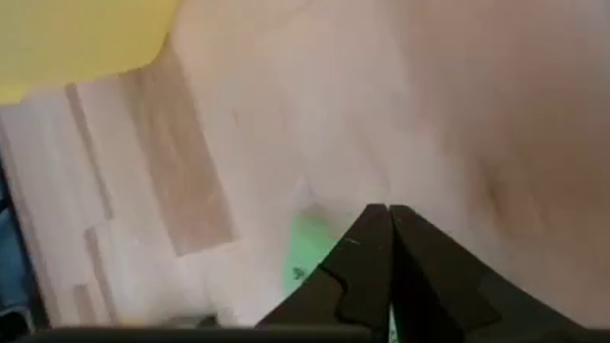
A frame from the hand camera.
closer one? the spot at pixel (604, 34) / the spot at pixel (30, 81)
Use a full sentence.
When the spot at pixel (604, 34) and the spot at pixel (30, 81) are compared by distance to the camera, the closer is the spot at pixel (604, 34).
is the spot at pixel (263, 295) more distant from the lens than the spot at pixel (393, 264)
yes
Looking at this photo, what's the depth of the spot at pixel (317, 108)? Use a full sentence.
The distance from the camera to the spot at pixel (317, 108) is 13.7 centimeters.
